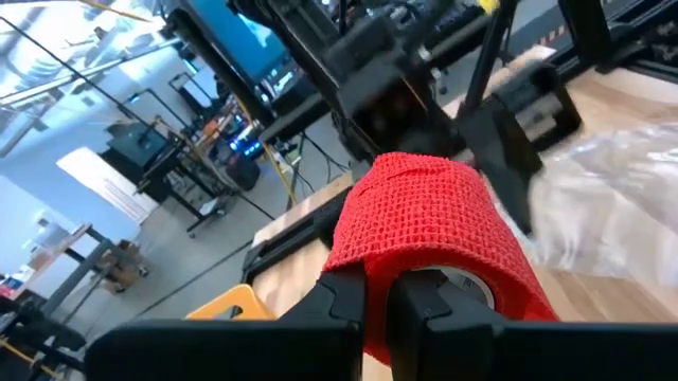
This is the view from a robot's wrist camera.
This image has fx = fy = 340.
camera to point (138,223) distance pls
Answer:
The depth of point (138,223) is 175.0 in.
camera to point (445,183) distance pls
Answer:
The depth of point (445,183) is 3.9 in.
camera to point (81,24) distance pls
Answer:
The depth of point (81,24) is 154.4 in.
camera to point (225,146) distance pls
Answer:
The depth of point (225,146) is 165.6 in.
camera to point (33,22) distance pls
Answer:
The depth of point (33,22) is 146.8 in.
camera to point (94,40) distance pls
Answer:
The depth of point (94,40) is 157.6 in.
